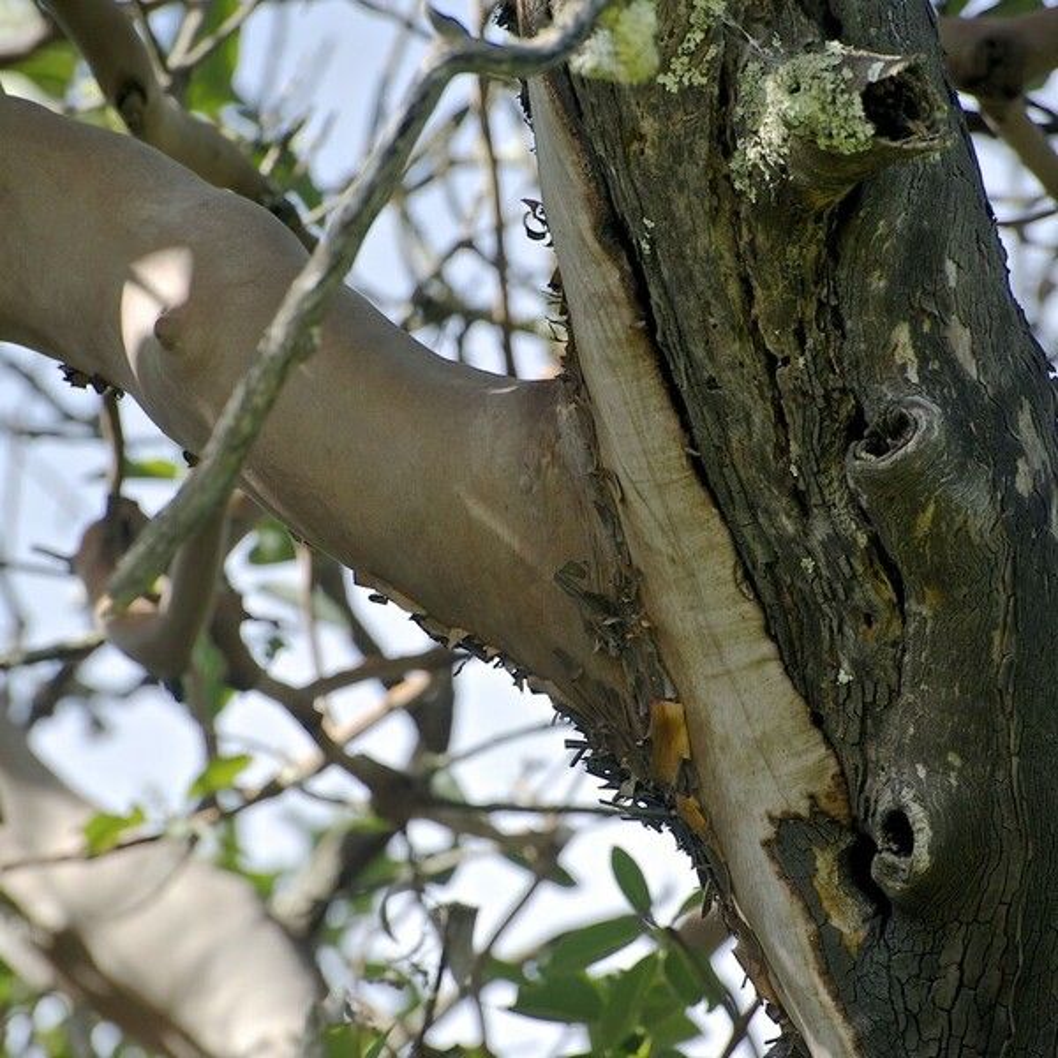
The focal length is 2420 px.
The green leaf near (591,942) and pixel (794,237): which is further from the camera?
green leaf near (591,942)
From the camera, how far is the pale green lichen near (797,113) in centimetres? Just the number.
98.7
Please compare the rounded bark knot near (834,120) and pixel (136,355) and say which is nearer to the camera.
rounded bark knot near (834,120)
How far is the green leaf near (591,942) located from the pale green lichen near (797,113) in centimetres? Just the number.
75.8
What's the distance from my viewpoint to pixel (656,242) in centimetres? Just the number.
107.4
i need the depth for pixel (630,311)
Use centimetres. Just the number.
108.9
